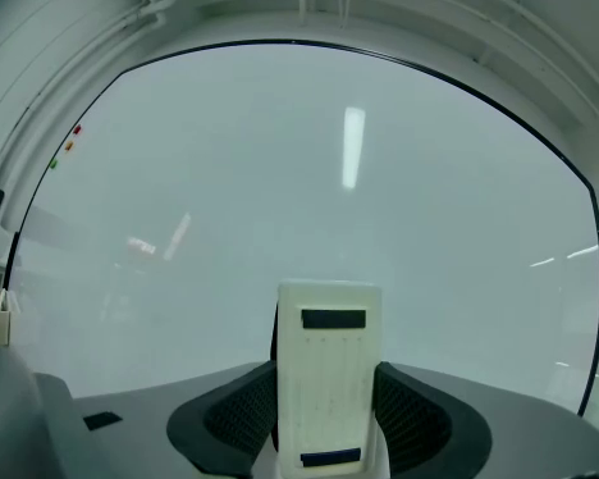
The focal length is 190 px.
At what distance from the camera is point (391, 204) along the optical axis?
14.4 centimetres

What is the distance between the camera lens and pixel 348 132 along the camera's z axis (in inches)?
6.70

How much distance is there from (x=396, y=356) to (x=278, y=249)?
120mm

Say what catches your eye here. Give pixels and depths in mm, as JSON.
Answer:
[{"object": "eraser", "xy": [329, 388], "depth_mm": 75}, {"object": "whiteboard", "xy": [348, 196], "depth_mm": 149}]

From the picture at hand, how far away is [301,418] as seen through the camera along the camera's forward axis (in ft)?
0.23

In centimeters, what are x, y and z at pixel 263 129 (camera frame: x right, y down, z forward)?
(-3.7, -10.4, 17.9)

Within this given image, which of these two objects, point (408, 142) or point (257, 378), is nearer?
point (257, 378)

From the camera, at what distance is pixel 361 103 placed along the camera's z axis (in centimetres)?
18.1

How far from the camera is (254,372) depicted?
0.257ft

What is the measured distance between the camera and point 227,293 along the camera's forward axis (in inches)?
5.42

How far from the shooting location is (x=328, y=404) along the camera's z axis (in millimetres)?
73

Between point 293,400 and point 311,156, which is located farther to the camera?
point 311,156

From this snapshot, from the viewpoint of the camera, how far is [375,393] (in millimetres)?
74

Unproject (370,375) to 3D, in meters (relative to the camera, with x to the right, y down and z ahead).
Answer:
(0.033, 0.066, 0.076)

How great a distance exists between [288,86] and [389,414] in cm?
29.5

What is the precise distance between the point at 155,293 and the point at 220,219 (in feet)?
0.28

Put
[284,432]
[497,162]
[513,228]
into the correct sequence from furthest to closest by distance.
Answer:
[497,162] > [513,228] > [284,432]

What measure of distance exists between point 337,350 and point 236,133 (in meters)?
0.20
